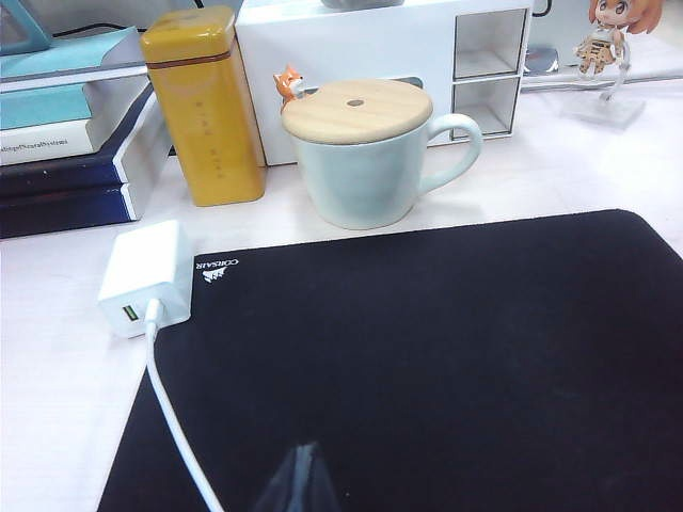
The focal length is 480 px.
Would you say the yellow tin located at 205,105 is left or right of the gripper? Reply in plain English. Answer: The yellow tin located at 205,105 is positioned to the gripper's left.
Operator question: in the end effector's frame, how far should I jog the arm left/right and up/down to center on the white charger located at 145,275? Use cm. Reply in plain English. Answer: To line the gripper up with the white charger located at 145,275 in its own frame, it should move 11.4 cm to the left and 7.9 cm down.
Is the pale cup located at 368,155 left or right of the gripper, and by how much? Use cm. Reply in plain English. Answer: With respect to the gripper tips, the lateral displacement of the pale cup located at 368,155 is 1.7 cm to the right.
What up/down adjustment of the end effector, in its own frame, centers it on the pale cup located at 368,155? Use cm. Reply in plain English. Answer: The TCP, moving up or down in the gripper frame to center on the pale cup located at 368,155, needs to go 2.6 cm down.
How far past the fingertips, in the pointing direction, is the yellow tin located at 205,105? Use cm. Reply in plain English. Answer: The fingertips would draw level with the yellow tin located at 205,105 after a forward move of 28.9 cm.
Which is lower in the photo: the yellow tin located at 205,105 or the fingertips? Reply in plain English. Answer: In the photo, the fingertips appear lower than the yellow tin located at 205,105.
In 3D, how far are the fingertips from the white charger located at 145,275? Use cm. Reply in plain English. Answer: From the fingertips, the distance to the white charger located at 145,275 comes to 22.3 cm.
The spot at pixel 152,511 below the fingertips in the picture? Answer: Yes.
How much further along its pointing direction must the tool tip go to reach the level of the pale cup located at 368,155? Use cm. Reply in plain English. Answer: The pale cup located at 368,155 lies ahead of the gripper tips, along the gripper axis, by 23.6 cm.
